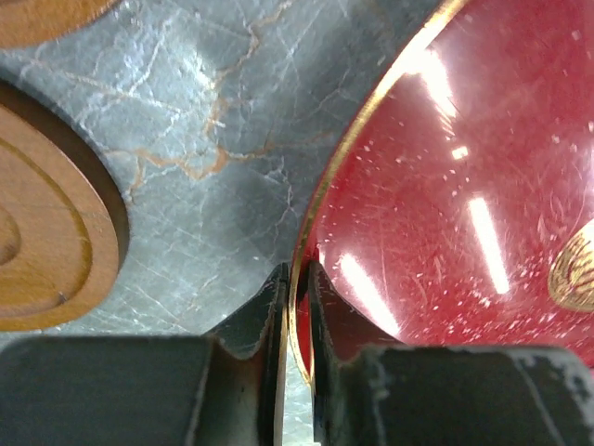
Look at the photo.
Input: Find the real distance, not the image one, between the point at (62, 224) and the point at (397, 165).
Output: 4.5 in
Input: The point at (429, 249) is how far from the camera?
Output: 5.8 in
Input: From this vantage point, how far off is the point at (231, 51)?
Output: 4.1 in
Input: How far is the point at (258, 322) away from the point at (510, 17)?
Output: 4.1 in
